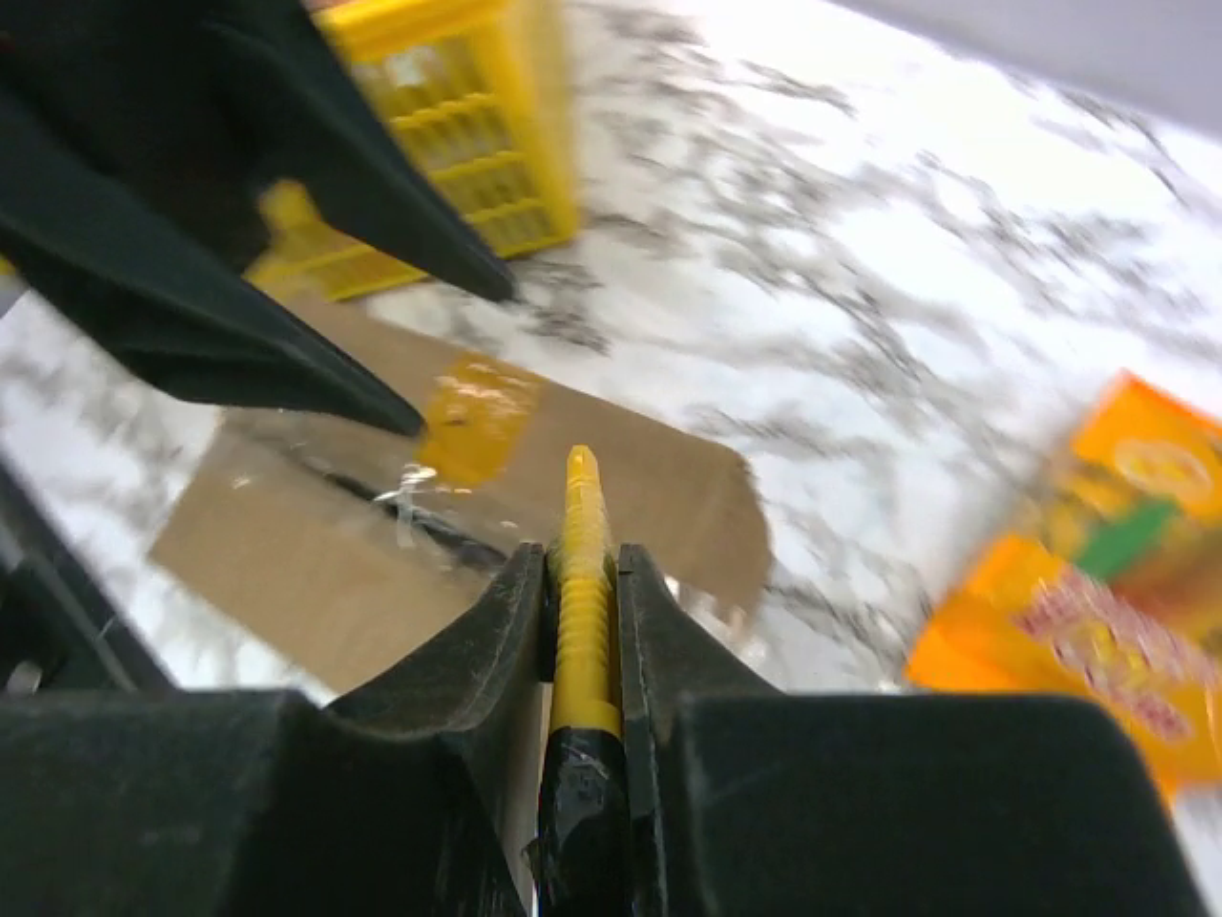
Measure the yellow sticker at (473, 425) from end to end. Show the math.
Physical size ≈ 5.9 cm
Endpoints: (451, 484), (498, 361)
Size in pixels = √((498 - 451)² + (484 - 361)²) = 132 px
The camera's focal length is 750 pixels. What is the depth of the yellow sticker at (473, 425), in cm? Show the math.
Distance from the camera = focal length × physical size / size in pixels = 750 × 5.9 / 132 = 33.5 cm
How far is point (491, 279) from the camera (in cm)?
20.8
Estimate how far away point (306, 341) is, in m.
0.18
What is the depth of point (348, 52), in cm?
35.6
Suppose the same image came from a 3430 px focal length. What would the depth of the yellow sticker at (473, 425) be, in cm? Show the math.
Distance from the camera = focal length × physical size / size in pixels = 3430 × 5.9 / 132 = 153.3 cm
